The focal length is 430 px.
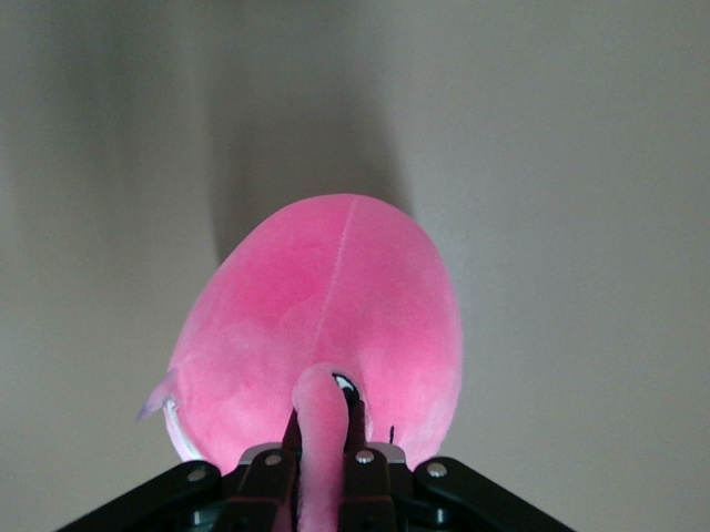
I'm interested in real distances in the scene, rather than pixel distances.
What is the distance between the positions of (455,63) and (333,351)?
0.858ft

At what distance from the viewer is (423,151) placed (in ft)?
1.130

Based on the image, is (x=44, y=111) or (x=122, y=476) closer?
(x=44, y=111)

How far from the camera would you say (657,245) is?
0.353m

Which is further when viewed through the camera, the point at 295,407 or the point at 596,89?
the point at 596,89

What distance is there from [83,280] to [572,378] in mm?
445

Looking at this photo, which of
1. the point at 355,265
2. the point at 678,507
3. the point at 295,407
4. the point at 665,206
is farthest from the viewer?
the point at 678,507

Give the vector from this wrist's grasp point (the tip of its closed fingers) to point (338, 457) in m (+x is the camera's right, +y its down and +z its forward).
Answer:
(0.005, -0.005, -0.041)

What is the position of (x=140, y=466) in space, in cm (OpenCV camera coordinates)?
(-21.4, 19.5, 41.8)

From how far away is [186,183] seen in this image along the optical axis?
14.07 inches

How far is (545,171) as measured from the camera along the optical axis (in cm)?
34.4

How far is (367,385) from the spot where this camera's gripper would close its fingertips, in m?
0.024

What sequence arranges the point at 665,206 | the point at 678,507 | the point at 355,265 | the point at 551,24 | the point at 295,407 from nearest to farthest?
the point at 295,407
the point at 355,265
the point at 551,24
the point at 665,206
the point at 678,507

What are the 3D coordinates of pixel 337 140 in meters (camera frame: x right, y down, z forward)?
(-0.016, -0.103, 0.345)

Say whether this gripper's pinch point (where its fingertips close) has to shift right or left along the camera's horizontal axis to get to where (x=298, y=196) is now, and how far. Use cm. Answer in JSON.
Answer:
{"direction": "left", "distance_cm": 3.8}

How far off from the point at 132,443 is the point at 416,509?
401 mm

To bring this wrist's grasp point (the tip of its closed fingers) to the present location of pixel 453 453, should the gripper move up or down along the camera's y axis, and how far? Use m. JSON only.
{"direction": "down", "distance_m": 0.115}

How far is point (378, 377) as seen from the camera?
184 millimetres

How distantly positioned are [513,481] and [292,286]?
33.9cm

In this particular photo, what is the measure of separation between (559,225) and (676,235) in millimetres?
96

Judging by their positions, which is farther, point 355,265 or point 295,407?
point 355,265

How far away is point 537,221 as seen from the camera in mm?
353

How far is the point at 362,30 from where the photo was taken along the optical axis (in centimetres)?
32.7

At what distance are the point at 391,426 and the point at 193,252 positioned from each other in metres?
0.250

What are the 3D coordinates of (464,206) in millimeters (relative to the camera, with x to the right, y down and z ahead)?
(87, -50, 352)

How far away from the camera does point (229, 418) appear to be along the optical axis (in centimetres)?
17.0

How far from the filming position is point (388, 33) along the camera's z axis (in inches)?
12.87
